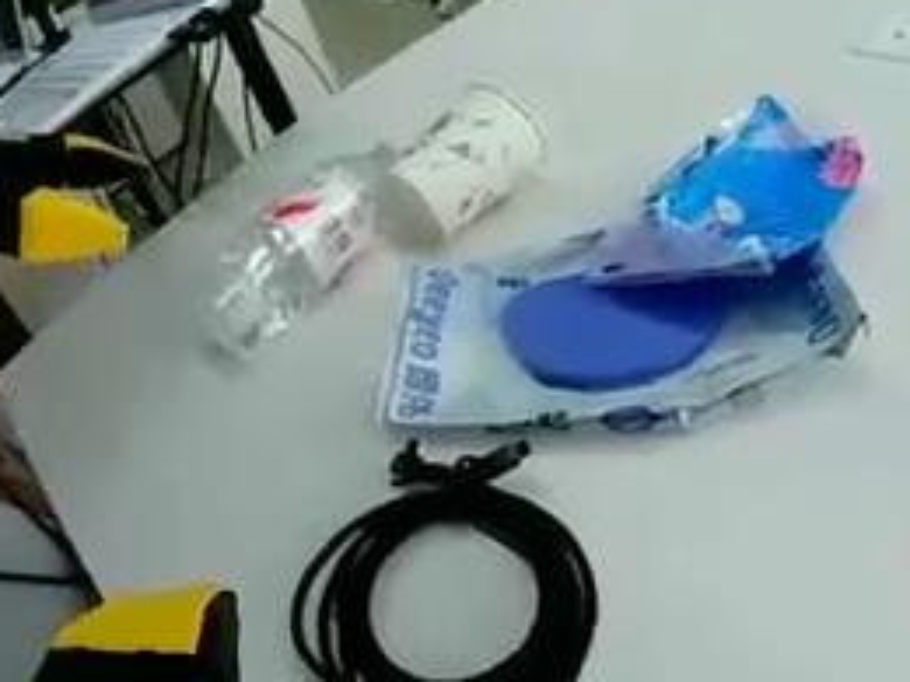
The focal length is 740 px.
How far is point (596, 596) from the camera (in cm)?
23.6
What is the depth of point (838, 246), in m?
0.346
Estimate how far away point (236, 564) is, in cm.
28.4
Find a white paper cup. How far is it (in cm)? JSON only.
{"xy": [481, 148], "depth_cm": 41.0}
